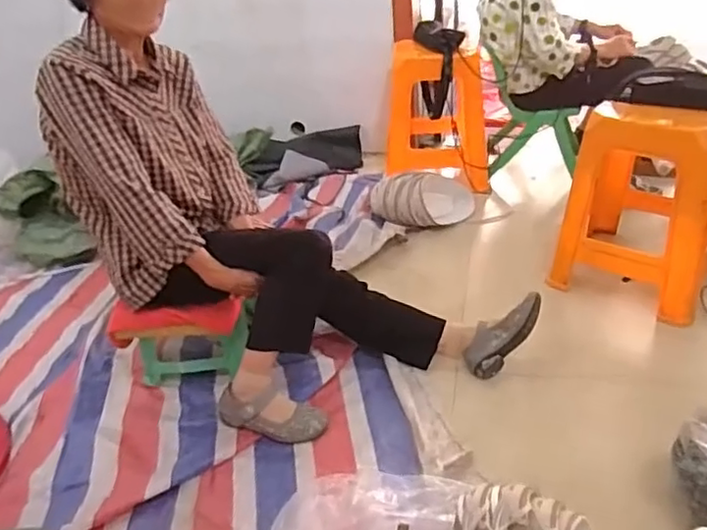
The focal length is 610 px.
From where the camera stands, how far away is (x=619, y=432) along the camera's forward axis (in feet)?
4.261

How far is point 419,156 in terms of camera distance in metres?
2.360

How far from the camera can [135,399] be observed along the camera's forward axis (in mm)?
1427

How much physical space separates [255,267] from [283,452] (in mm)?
378

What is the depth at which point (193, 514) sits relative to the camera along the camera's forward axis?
1.143 metres

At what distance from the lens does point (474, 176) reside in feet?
7.391

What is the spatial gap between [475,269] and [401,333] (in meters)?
0.532

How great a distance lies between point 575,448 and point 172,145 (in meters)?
1.047

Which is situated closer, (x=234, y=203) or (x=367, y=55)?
(x=234, y=203)

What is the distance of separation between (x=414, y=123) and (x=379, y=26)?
1.363 feet

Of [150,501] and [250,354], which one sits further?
[250,354]

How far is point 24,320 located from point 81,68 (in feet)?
3.127

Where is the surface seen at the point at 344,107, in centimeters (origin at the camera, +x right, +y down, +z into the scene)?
(-3.8, -68.5, 266.7)

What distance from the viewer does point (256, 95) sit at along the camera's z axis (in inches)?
107.01

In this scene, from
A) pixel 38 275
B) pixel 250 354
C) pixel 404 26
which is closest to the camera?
pixel 250 354

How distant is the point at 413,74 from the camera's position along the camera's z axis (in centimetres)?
214.3

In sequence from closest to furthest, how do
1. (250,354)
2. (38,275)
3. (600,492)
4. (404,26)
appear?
(600,492) < (250,354) < (38,275) < (404,26)

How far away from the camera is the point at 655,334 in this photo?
153.5 centimetres

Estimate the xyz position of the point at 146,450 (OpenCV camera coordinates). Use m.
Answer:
(-0.421, 0.379, 1.286)

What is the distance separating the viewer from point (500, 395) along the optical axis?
1.389 m

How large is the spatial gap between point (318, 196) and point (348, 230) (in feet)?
1.006

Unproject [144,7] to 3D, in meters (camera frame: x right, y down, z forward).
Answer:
(-0.397, -0.493, 1.200)

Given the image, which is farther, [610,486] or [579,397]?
[579,397]
